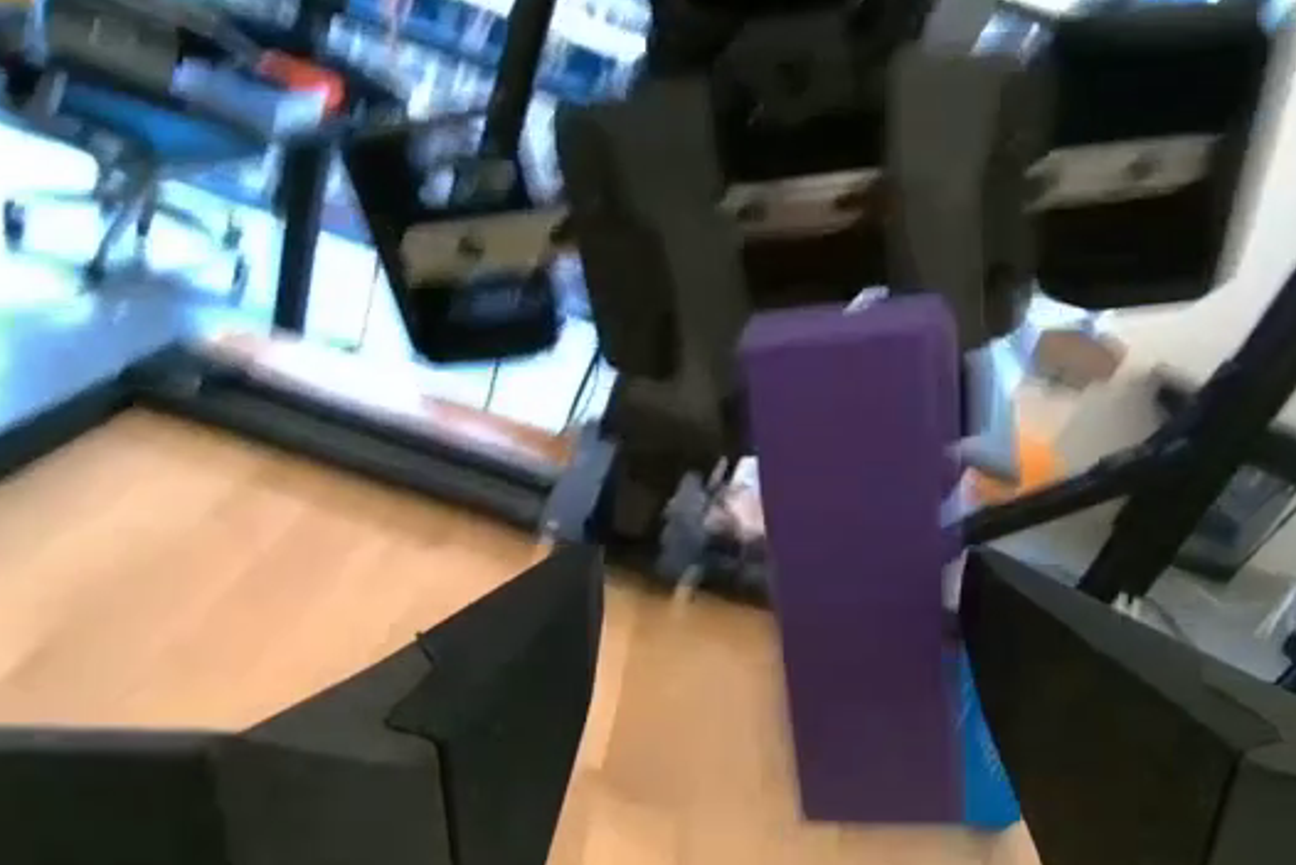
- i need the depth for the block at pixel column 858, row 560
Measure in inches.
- Its depth is about 4.1 in.
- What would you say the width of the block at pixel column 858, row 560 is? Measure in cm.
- The block at pixel column 858, row 560: about 2.4 cm.
